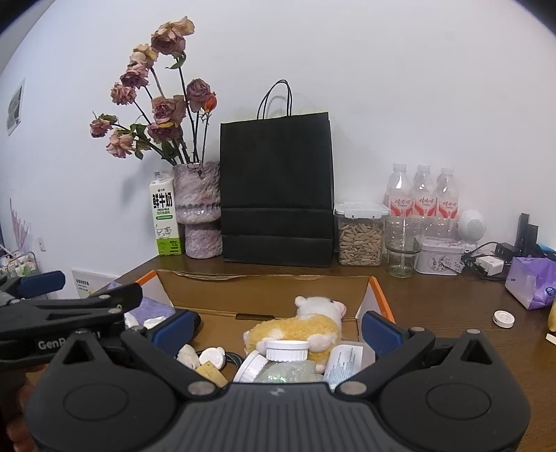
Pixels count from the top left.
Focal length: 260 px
the surface at (154, 152) depth (from camera) ... 710 millimeters
the surface at (359, 358) camera distance ... 191 millimeters
estimated depth of the surface at (416, 199) ... 535 millimeters
